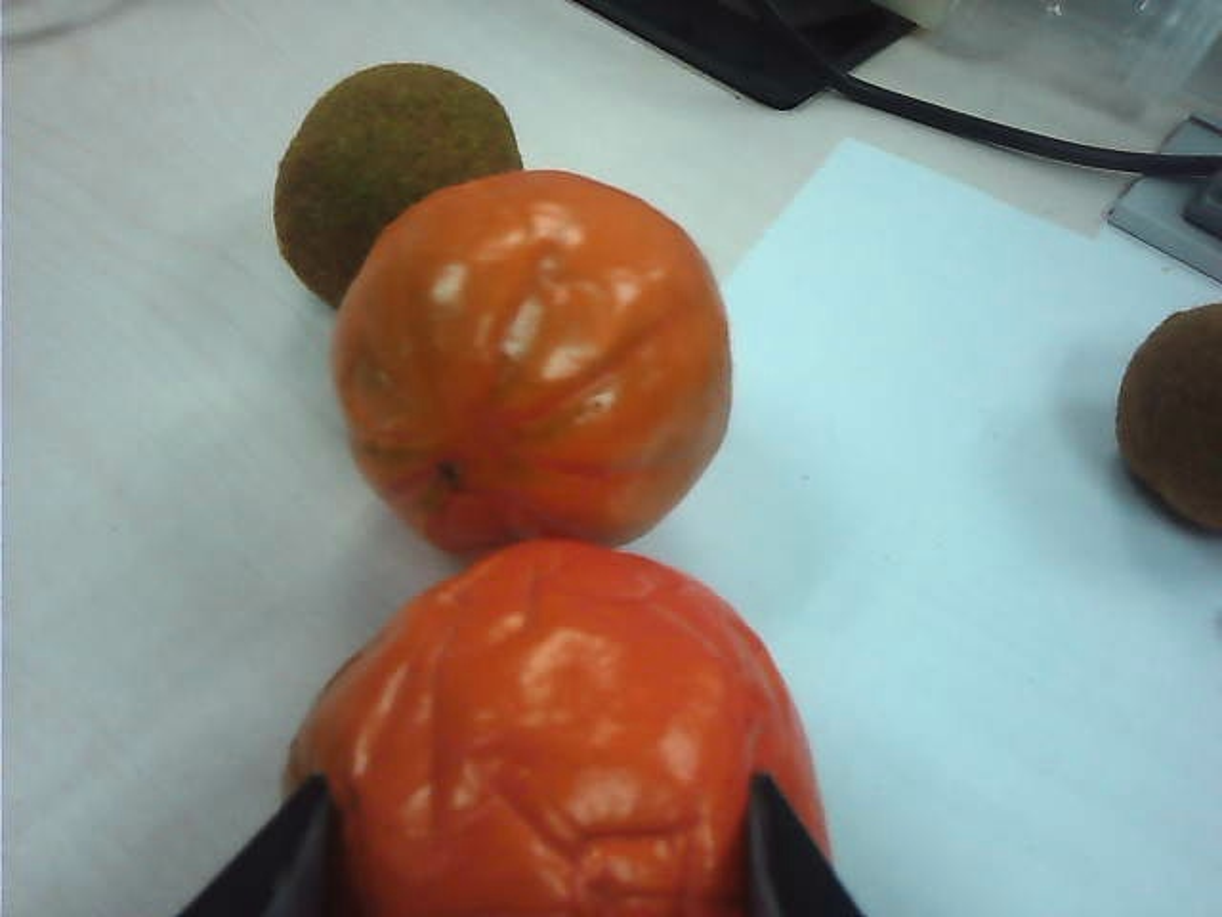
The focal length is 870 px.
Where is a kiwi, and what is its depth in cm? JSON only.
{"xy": [401, 132], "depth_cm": 20.3}
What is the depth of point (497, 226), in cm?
14.6
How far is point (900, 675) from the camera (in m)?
0.188
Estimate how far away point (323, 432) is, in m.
0.206
